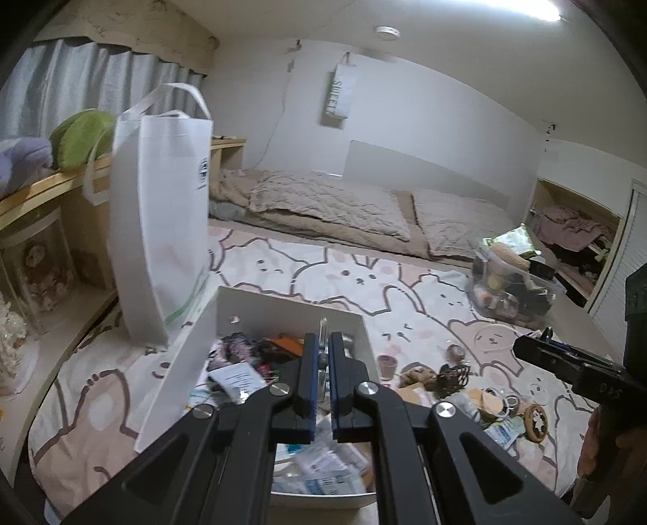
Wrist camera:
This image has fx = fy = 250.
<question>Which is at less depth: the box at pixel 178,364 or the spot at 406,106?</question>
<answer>The box at pixel 178,364</answer>
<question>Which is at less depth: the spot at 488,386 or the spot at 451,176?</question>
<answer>The spot at 488,386</answer>
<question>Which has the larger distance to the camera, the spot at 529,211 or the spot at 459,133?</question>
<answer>The spot at 529,211</answer>
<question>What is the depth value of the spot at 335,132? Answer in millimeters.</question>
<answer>1144 millimetres</answer>
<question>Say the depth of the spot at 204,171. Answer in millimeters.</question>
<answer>369 millimetres</answer>
